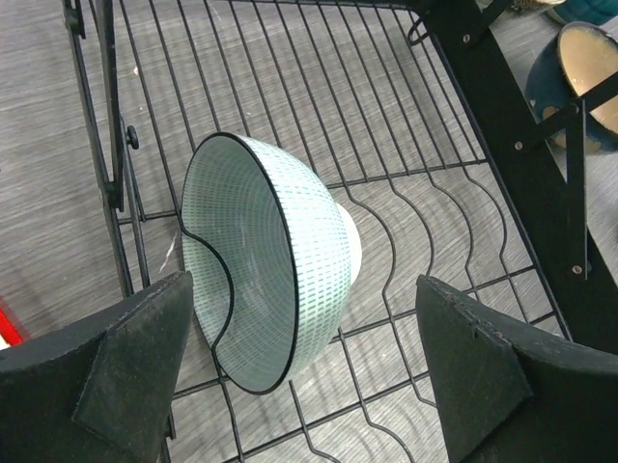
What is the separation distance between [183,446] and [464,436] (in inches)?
6.14

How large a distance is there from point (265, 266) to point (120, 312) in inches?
4.97

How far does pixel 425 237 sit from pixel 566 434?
0.247 m

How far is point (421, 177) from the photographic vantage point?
0.319 metres

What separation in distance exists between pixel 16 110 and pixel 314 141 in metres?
0.179

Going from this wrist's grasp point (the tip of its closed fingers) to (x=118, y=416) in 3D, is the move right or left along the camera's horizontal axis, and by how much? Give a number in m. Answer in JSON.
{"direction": "left", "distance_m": 0.041}

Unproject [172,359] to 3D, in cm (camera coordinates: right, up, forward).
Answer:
(-4.2, -4.0, 12.9)

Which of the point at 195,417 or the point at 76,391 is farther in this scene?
the point at 195,417

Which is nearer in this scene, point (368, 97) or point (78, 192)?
point (78, 192)

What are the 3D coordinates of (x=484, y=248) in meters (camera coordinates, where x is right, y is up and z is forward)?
(0.138, -0.013, 0.326)

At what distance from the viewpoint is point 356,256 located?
19.4cm

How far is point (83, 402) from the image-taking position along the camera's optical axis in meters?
0.078

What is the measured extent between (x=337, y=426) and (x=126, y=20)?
28.8cm

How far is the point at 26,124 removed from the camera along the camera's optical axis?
232mm

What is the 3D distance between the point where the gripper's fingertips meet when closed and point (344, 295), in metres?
0.020

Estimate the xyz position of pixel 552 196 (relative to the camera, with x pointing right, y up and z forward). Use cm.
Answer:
(17.1, 2.5, 29.0)

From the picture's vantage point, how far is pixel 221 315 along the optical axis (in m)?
0.221

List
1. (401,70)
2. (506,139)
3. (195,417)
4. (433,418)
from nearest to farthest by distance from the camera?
(195,417) → (433,418) → (506,139) → (401,70)

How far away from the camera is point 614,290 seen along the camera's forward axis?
0.268m

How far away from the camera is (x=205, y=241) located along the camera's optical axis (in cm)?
22.6

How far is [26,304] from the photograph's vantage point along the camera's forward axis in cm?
20.4

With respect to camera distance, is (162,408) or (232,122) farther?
(232,122)

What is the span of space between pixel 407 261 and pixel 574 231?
112 mm

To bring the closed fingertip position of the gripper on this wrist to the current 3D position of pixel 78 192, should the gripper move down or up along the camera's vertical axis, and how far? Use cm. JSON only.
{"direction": "up", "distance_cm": 4.0}

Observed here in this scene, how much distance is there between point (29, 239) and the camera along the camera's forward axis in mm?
214

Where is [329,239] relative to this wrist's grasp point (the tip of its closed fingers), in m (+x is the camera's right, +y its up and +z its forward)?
(0.009, 0.016, 0.002)

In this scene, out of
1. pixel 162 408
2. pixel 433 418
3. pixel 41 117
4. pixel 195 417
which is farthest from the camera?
pixel 433 418
